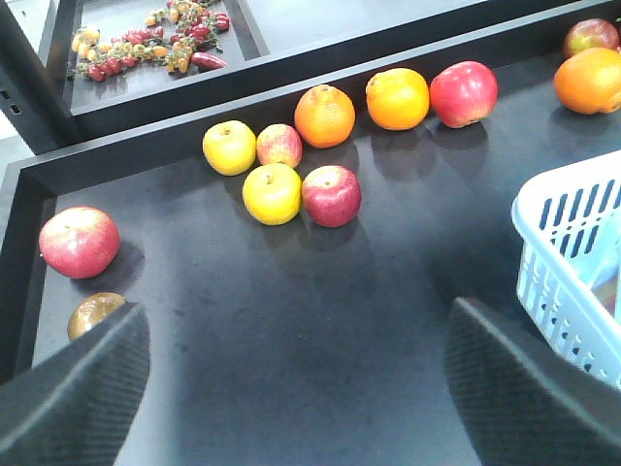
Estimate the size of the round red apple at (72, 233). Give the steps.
Real size ≈ 9.3 cm
Endpoints: (54, 215), (106, 267)
Size in pixels = √((106 − 54)² + (267 − 215)²) = 74 px
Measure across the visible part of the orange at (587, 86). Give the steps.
Real size ≈ 8.9 cm
Endpoints: (587, 49), (587, 114)
Size in pixels = 114 − 49 = 65 px
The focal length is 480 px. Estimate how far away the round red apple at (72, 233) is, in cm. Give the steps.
Depth = focal length × real size ÷ size in pixels = 480 × 9.3 ÷ 74 = 60.3 cm
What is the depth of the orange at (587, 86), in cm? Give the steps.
Depth = focal length × real size ÷ size in pixels = 480 × 8.9 ÷ 65 = 65.7 cm
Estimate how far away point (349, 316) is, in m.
0.551
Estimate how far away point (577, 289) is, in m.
0.372
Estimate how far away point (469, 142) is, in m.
0.718
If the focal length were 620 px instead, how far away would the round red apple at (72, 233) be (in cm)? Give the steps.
Depth = focal length × real size ÷ size in pixels = 620 × 9.3 ÷ 74 = 77.9 cm
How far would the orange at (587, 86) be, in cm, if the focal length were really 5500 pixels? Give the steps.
Depth = focal length × real size ÷ size in pixels = 5500 × 8.9 ÷ 65 = 753.1 cm
